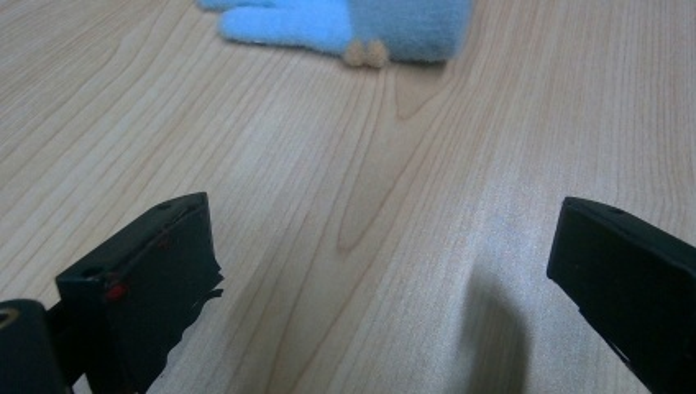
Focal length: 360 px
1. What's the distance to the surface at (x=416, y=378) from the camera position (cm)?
About 10 cm from the camera.
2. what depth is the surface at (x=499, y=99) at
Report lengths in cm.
14 cm from the camera.
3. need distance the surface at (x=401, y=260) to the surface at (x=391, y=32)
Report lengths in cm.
It's about 9 cm.
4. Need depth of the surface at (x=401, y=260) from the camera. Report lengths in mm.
About 112 mm from the camera.
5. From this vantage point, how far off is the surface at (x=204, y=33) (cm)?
Approximately 16 cm.
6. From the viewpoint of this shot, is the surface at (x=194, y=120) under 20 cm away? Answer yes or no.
yes
